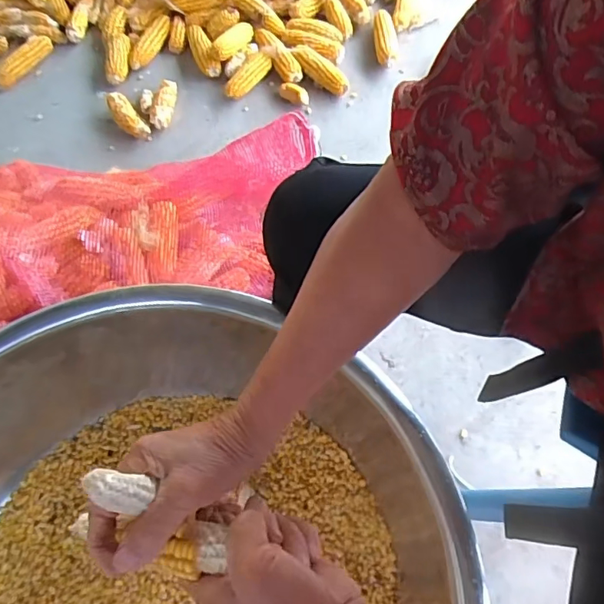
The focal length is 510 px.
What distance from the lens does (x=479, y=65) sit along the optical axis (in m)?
0.255

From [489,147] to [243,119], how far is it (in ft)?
2.973

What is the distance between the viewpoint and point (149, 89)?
1.106 meters

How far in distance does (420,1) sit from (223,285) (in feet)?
2.958

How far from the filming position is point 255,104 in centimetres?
107.9

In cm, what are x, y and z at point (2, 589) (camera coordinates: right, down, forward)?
(-40.4, 38.8, 68.2)

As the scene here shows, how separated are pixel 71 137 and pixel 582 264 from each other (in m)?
1.032

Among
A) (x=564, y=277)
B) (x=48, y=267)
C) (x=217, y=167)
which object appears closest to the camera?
(x=564, y=277)

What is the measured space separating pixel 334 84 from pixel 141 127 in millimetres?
415

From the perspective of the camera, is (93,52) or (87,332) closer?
(87,332)

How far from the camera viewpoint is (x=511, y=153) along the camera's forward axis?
248mm

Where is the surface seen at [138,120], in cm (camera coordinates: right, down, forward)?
(-32.5, -36.1, 100.6)

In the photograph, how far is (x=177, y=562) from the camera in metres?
0.321

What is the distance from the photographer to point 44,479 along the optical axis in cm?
73.7

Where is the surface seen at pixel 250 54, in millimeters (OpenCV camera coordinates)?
(-113, -536, 1098)

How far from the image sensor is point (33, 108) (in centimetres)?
105.6

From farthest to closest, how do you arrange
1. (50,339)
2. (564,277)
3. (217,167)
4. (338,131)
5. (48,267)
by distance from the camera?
1. (338,131)
2. (217,167)
3. (48,267)
4. (50,339)
5. (564,277)

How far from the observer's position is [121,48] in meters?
1.105

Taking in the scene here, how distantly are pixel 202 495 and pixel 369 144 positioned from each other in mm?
881

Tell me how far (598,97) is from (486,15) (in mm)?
79

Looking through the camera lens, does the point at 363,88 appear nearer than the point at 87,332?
No

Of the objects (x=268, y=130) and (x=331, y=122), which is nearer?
(x=268, y=130)

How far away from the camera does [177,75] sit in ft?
3.659
